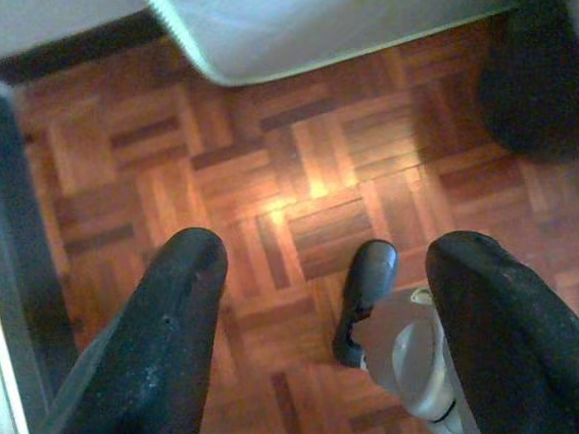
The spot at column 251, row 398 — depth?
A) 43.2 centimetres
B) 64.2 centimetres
B

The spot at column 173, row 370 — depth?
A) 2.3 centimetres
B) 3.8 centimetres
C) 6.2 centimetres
C

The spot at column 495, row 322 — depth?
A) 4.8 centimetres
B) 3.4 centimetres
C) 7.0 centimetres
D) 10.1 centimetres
C

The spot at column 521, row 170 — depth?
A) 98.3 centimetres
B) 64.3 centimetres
B

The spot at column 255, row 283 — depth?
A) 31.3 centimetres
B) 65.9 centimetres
B

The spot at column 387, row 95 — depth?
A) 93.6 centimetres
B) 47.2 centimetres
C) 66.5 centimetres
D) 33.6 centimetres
C

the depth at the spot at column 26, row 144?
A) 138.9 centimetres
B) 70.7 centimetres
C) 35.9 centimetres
B

